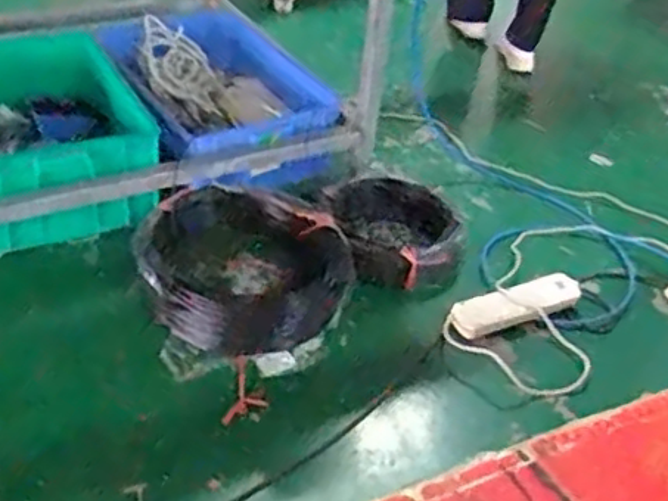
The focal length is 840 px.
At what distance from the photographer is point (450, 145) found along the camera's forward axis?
2121mm

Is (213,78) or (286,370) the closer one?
(286,370)

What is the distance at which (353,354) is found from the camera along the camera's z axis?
1568 millimetres

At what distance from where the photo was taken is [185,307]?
1.549 m

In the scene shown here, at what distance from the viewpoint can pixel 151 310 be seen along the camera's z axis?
1.596m

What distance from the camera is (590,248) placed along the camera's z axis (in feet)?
6.228

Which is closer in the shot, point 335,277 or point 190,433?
point 190,433

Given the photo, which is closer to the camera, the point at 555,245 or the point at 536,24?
the point at 555,245

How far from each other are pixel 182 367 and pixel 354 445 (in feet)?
1.141

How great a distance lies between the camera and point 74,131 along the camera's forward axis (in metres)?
1.909

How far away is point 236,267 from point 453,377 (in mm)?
490

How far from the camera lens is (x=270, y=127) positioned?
6.326 ft

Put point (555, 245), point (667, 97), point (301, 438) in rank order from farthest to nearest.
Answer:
point (667, 97) > point (555, 245) > point (301, 438)

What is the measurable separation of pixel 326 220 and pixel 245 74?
73.0 cm

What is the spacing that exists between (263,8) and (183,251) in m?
1.371

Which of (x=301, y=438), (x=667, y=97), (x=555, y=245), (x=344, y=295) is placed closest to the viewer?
(x=301, y=438)

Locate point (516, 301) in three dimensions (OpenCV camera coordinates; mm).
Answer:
(359, 100, 1654)

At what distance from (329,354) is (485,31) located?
4.819 ft

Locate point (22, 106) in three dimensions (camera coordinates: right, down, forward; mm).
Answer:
(-732, -338, 1978)

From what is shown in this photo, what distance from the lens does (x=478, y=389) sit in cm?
151.0

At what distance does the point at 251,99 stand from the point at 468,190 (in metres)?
0.574

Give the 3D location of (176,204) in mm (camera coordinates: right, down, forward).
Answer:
(-337, -99, 1793)

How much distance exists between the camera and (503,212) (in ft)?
6.471
